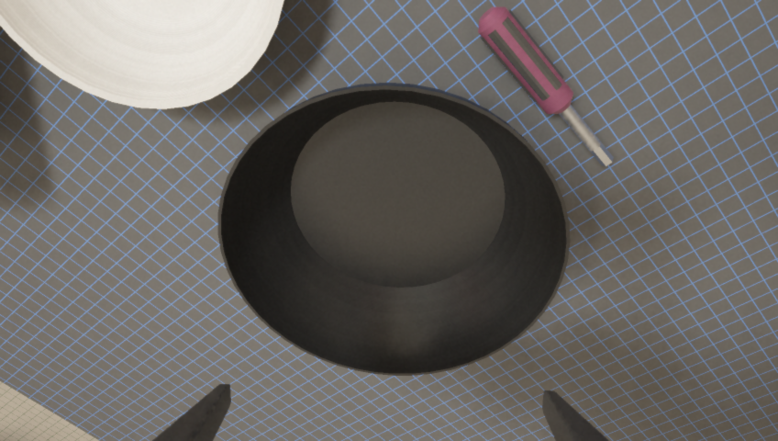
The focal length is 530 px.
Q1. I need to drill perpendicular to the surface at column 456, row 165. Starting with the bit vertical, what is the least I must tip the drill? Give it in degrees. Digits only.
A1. 0

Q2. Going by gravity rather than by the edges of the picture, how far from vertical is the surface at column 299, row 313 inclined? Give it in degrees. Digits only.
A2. 22

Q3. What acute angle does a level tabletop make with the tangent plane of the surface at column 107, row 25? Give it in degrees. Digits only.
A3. 38

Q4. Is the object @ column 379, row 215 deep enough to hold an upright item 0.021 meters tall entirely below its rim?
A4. yep

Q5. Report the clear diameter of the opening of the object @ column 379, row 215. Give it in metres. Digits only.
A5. 0.136

